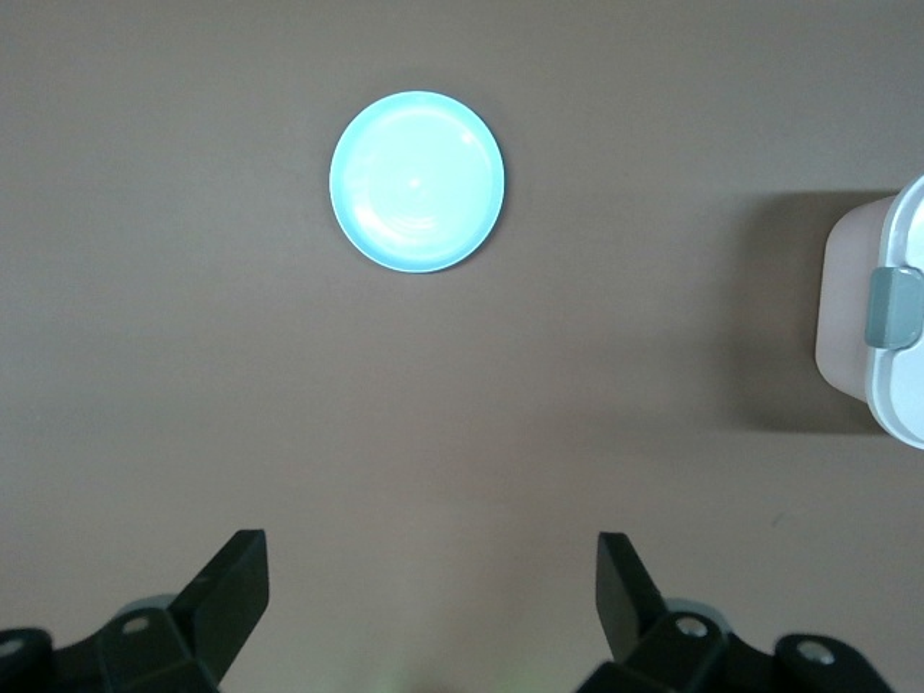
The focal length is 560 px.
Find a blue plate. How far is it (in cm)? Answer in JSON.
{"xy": [419, 165], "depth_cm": 59.2}
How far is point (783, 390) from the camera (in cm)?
60.7
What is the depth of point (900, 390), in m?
0.449
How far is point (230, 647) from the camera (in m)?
0.125
